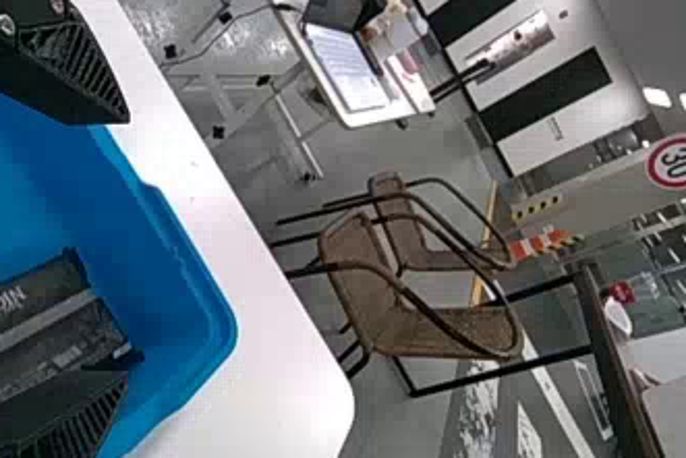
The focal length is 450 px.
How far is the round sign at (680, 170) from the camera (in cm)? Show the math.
Real size ≈ 44.3 cm
Edge pixels: (680, 137), (680, 189)
Size in pixels = 189 - 137 = 52 px
Distance from the camera = focal length × real size / size in pixels = 450 × 44.3 / 52 = 383.4 cm
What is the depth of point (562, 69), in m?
8.381
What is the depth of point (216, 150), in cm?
184.0
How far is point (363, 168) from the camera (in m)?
3.062
